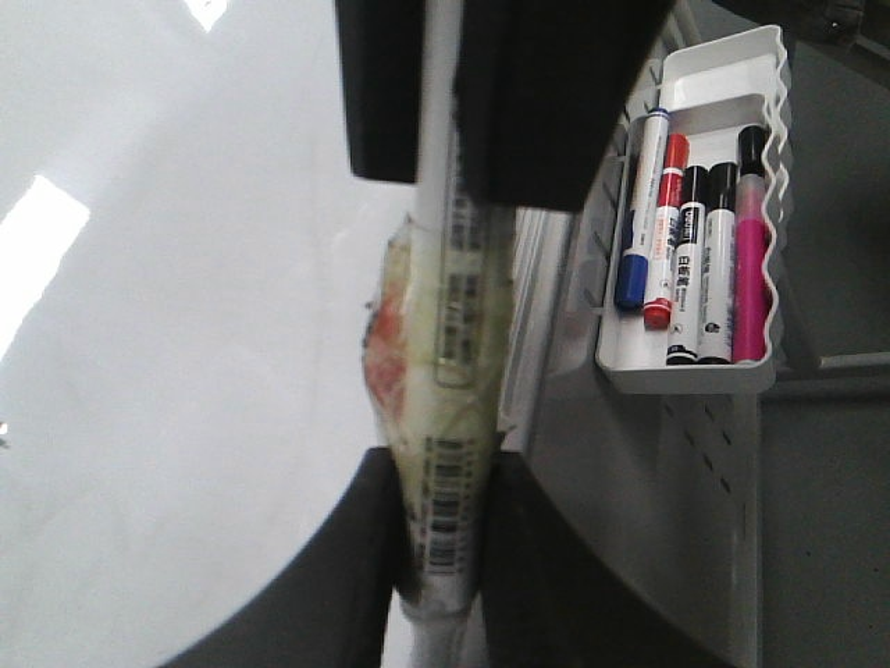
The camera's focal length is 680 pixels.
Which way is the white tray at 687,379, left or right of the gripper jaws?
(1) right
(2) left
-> 1
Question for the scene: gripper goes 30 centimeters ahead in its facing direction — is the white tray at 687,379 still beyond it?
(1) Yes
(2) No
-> 2
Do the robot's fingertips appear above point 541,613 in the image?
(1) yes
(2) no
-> 1
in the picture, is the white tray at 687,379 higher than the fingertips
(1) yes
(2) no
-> 1
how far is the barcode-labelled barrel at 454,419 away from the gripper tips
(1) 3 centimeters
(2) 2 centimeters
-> 1
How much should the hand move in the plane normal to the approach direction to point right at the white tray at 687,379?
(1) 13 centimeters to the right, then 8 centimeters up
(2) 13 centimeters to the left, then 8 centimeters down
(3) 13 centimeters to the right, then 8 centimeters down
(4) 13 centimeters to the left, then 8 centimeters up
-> 3
